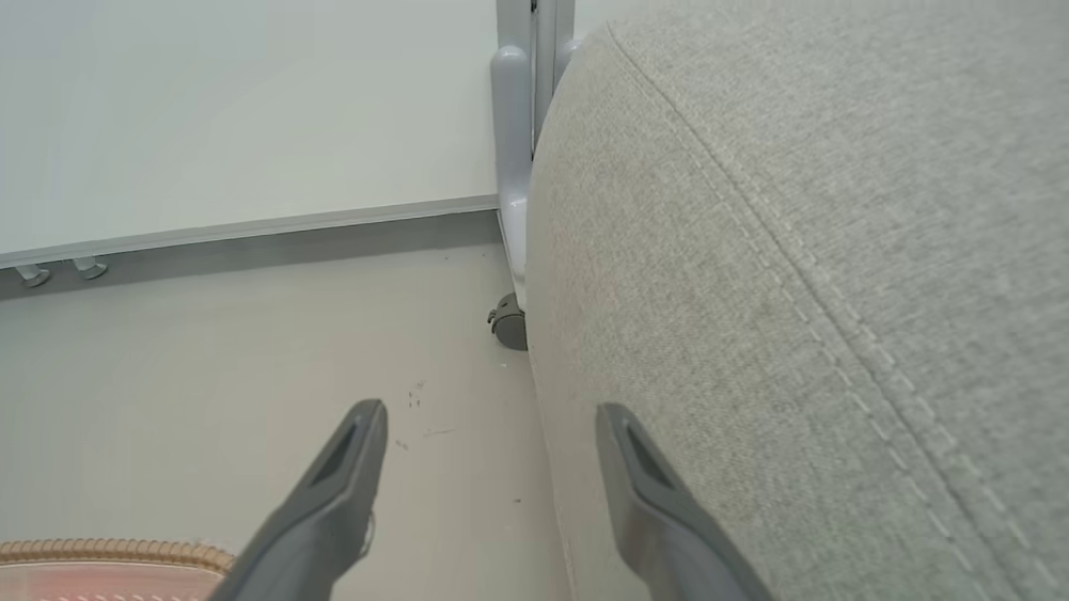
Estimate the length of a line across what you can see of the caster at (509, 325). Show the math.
Physical size ≈ 5.5 cm
Opposite edges: (499, 303), (522, 350)
Size in pixels = √((522 − 499)² + (350 − 303)²) = 52 px
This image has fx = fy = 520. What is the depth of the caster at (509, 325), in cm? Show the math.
Distance = focal length × physical size ÷ size in pixels = 520 × 5.5 ÷ 52 = 55.0 cm
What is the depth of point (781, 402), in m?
0.117
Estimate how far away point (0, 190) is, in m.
0.587
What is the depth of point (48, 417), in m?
0.563
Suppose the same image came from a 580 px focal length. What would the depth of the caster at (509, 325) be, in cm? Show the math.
Distance = focal length × physical size ÷ size in pixels = 580 × 5.5 ÷ 52 = 61.3 cm
